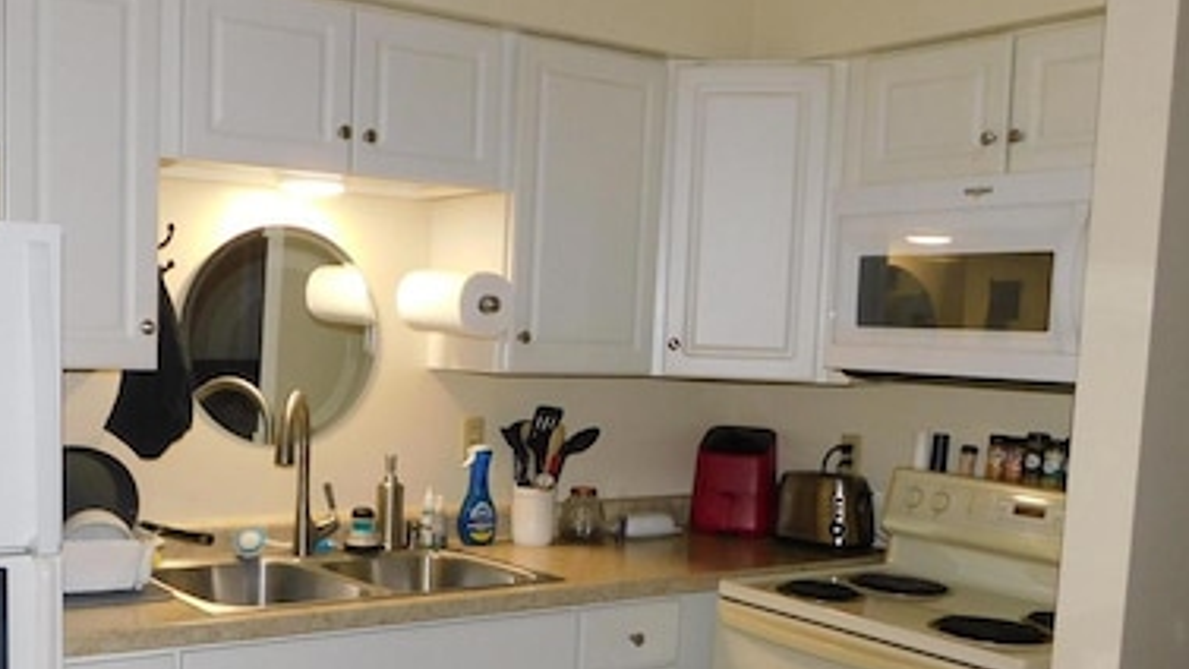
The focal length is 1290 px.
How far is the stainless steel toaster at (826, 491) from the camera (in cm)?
341.2
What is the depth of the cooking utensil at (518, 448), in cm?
348.8
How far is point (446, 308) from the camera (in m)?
3.031
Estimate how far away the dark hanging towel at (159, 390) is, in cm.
288.3
